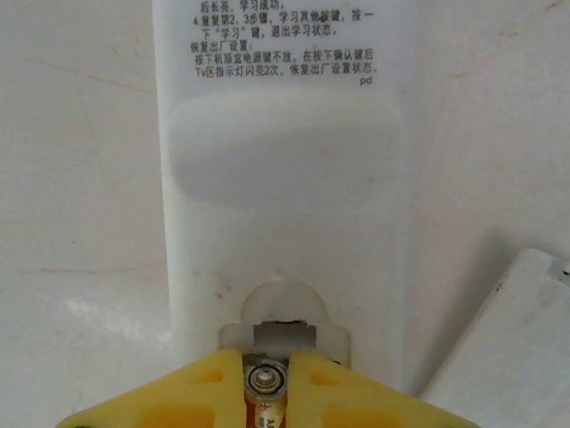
Cropping away the half of the image without the part of the loose white cover at (x=520, y=334), which half would be kept, left or right?
[a] left [b] right
Answer:
[b] right
If I poke the loose white cover at (x=520, y=334) on its right side, will it slide toward the centre of the photo?
[a] yes [b] no
Answer:
[a] yes
